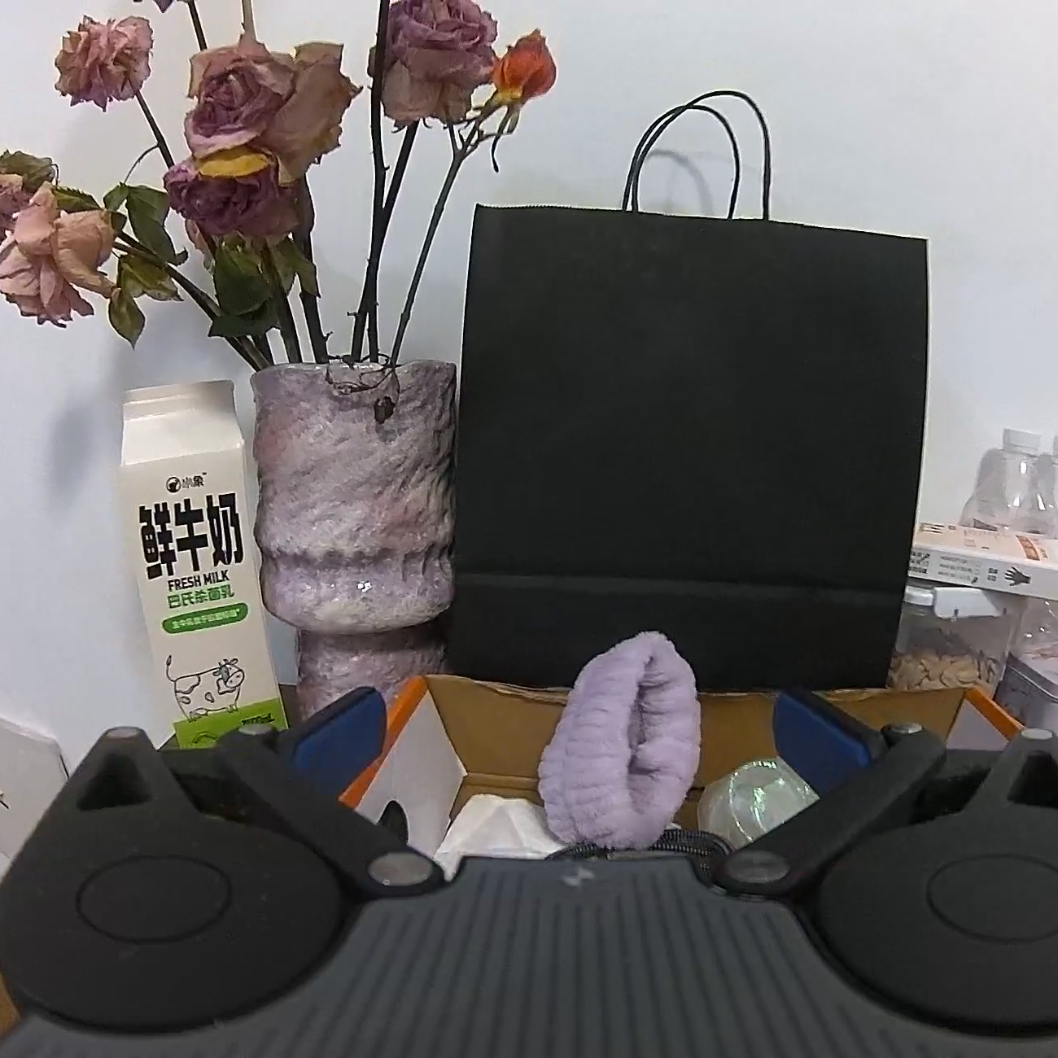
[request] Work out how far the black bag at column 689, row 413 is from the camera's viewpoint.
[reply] 0.300 m
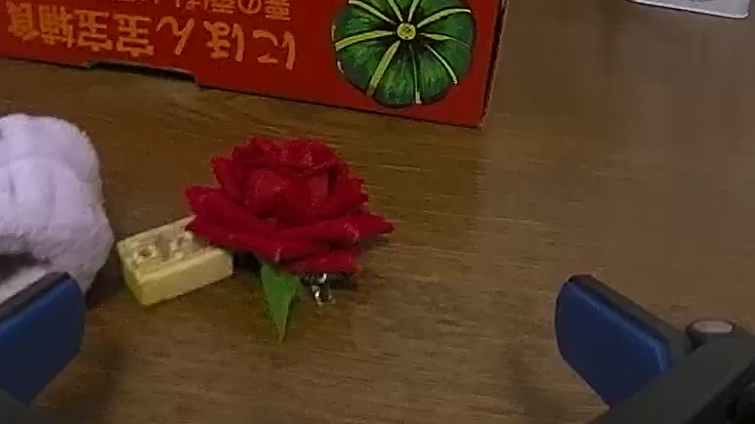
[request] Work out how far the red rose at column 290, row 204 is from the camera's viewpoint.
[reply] 0.205 m
